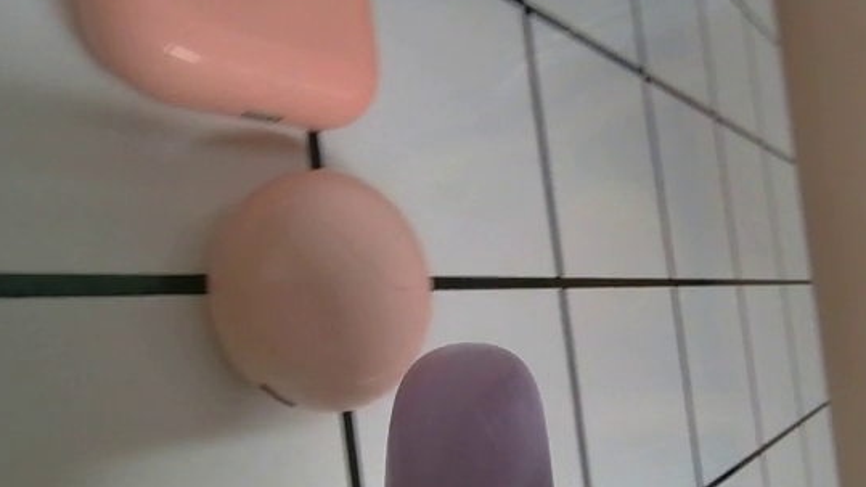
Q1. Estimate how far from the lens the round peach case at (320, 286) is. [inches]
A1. 5 in.

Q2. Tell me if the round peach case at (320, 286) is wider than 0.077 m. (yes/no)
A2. No.

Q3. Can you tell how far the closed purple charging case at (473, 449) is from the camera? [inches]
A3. 3 in.

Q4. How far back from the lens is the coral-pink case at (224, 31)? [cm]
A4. 11 cm.

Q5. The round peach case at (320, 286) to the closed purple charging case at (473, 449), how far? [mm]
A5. 63 mm.

